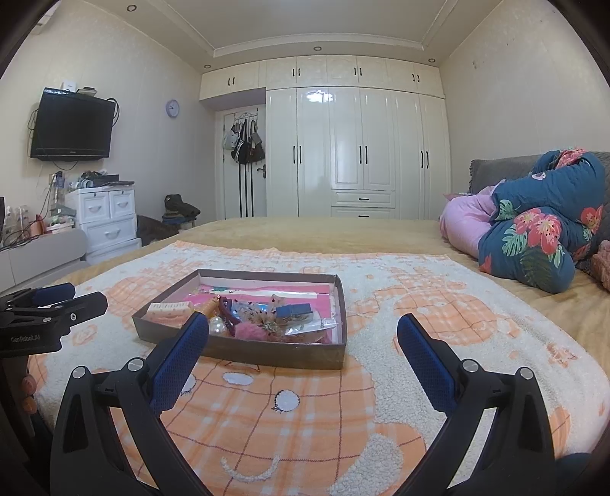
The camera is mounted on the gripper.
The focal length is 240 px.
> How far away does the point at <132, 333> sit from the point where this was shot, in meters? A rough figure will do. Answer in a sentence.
The depth is 0.3 m.
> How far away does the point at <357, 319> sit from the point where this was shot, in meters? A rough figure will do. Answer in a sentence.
The depth is 0.4 m.
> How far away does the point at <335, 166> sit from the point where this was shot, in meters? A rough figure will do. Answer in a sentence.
The depth is 2.7 m.
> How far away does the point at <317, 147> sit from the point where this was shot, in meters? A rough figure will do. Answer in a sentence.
The depth is 2.6 m.
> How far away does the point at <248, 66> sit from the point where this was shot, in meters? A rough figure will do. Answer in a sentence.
The depth is 2.4 m.
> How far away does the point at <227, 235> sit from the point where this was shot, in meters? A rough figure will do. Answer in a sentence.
The depth is 1.1 m.
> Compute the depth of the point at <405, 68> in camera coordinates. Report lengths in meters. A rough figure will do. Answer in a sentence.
The camera is 2.2 m from the point at <405, 68>.
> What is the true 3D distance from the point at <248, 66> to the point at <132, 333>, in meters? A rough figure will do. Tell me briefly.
Around 3.4 m.
